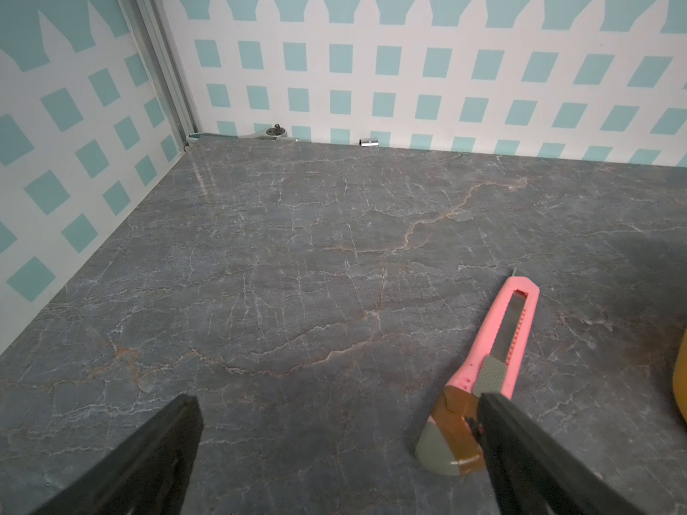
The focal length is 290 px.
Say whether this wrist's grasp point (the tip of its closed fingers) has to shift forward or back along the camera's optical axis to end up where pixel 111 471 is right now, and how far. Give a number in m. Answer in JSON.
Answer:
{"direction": "back", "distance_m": 0.033}

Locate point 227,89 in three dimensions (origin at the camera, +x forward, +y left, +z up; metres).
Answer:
(0.407, 0.169, 0.229)

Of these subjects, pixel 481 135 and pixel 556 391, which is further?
pixel 481 135

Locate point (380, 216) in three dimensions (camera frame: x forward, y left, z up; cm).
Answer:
(29.5, -3.7, 3.9)

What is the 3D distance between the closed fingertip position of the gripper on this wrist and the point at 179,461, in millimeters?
48

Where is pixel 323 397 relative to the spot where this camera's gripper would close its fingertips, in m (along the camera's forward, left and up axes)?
(0.086, 0.009, -0.033)

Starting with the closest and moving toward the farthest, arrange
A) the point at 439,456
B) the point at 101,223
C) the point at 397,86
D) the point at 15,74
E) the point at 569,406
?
the point at 439,456
the point at 569,406
the point at 15,74
the point at 101,223
the point at 397,86

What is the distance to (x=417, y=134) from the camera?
42.3 centimetres

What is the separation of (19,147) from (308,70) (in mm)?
313

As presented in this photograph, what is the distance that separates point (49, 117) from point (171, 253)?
17.2 centimetres

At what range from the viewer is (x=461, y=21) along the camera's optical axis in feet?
1.083

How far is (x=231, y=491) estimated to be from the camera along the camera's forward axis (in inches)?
5.96

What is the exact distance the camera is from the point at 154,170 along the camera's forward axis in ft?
1.274

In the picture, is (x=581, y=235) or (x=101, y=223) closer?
(x=581, y=235)

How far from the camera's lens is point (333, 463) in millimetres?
161

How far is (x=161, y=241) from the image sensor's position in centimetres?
26.9

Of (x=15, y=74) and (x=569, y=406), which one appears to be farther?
(x=15, y=74)

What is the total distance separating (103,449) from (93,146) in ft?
0.971

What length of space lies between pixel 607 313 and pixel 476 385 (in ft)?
0.434

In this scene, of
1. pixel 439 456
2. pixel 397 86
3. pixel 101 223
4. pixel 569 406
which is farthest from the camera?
pixel 397 86

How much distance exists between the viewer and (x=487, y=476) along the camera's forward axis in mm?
159

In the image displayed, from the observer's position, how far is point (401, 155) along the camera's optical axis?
1.223 feet

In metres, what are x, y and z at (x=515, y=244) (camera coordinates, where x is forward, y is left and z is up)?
(0.271, -0.157, 0.012)

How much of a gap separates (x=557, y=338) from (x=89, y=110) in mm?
479

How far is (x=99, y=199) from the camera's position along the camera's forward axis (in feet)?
1.038

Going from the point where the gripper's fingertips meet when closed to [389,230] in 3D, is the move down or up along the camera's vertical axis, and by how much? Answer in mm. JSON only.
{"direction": "up", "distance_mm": 73}

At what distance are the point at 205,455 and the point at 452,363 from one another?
0.525ft
